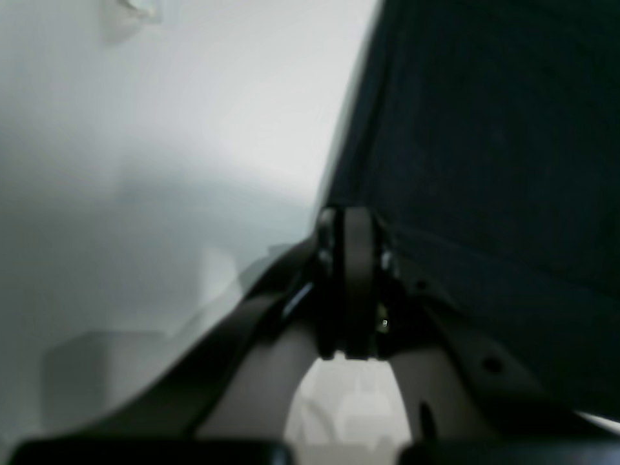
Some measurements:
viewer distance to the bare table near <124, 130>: 0.186 m
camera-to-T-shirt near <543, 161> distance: 0.177 m
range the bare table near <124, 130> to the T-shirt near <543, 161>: 0.218 m
